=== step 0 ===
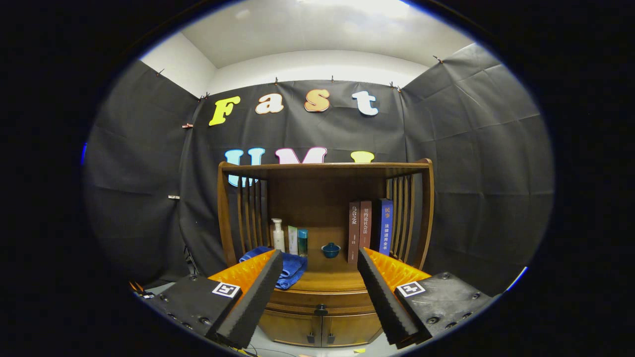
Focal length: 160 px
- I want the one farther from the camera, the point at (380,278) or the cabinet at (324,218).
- the cabinet at (324,218)
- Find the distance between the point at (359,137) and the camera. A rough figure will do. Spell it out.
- one hundred twelve centimetres
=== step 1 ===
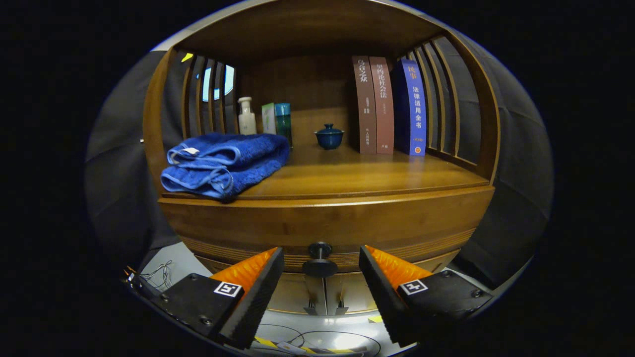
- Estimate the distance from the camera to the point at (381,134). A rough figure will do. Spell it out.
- thirty-one centimetres
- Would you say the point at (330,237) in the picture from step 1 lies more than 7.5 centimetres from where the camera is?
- yes
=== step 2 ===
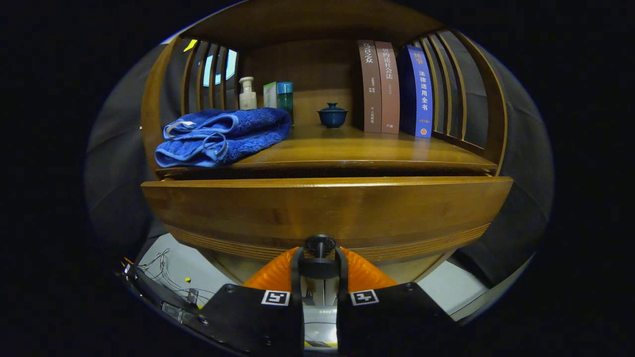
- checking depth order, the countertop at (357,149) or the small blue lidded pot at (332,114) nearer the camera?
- the countertop
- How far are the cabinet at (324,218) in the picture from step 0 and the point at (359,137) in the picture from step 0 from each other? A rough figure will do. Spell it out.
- seventy-six centimetres
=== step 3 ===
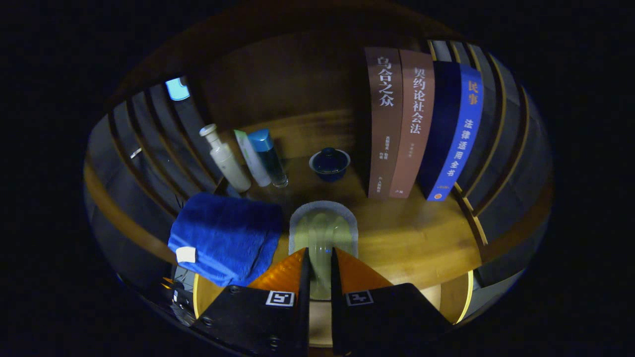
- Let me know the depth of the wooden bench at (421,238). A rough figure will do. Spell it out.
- twenty centimetres
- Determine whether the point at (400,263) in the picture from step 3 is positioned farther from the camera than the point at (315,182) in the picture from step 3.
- no
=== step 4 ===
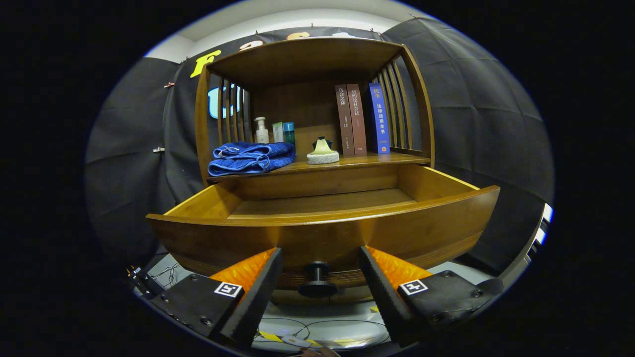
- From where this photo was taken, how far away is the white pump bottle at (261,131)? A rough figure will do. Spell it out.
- fifty-two centimetres
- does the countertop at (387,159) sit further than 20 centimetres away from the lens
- yes
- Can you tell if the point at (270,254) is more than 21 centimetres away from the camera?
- no
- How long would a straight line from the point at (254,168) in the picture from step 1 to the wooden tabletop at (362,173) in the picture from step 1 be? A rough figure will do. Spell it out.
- fifteen centimetres
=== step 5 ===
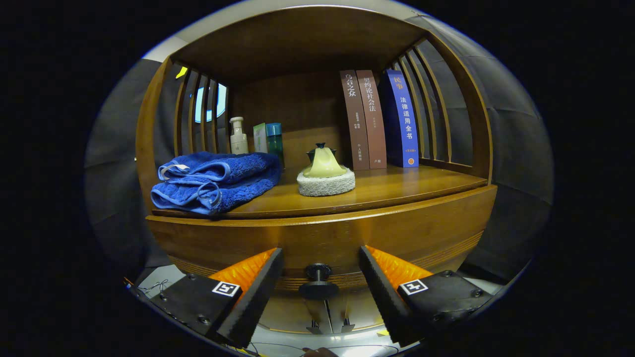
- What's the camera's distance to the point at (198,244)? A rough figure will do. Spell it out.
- fourteen centimetres
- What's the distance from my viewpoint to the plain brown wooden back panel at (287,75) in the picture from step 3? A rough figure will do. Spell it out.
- twenty-four centimetres
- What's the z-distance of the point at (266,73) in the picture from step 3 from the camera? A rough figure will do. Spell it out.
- twenty-four centimetres
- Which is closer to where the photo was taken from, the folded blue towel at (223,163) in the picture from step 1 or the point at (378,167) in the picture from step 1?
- the folded blue towel at (223,163) in the picture from step 1
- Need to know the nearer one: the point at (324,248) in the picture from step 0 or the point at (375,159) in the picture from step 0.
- the point at (324,248) in the picture from step 0
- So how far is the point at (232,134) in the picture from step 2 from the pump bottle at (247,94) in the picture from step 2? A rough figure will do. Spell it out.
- twenty-six centimetres
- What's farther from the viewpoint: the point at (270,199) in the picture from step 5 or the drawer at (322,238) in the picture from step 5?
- the point at (270,199) in the picture from step 5
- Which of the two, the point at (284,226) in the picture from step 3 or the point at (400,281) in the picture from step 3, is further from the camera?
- the point at (284,226) in the picture from step 3
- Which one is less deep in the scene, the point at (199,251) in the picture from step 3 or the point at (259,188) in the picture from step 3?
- the point at (199,251) in the picture from step 3
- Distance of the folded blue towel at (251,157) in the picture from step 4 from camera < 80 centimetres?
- yes
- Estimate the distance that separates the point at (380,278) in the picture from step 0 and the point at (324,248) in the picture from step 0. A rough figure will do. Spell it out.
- fifty-five centimetres
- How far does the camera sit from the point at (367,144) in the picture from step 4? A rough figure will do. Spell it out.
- fifty-seven centimetres
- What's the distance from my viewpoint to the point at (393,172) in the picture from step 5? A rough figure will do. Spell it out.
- twenty-eight centimetres
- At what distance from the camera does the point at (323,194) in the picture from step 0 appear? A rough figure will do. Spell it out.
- seventy-one centimetres
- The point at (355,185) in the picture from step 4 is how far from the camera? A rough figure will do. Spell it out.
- forty-seven centimetres
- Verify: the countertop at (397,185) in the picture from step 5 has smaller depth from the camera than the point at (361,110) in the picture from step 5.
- yes
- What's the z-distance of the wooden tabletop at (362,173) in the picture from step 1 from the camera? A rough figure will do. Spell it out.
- twenty-one centimetres
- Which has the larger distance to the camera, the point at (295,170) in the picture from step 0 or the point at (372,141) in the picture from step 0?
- the point at (372,141) in the picture from step 0
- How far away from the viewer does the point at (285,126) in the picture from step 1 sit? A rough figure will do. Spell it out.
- thirty-six centimetres
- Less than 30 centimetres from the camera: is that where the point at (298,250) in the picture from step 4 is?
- yes
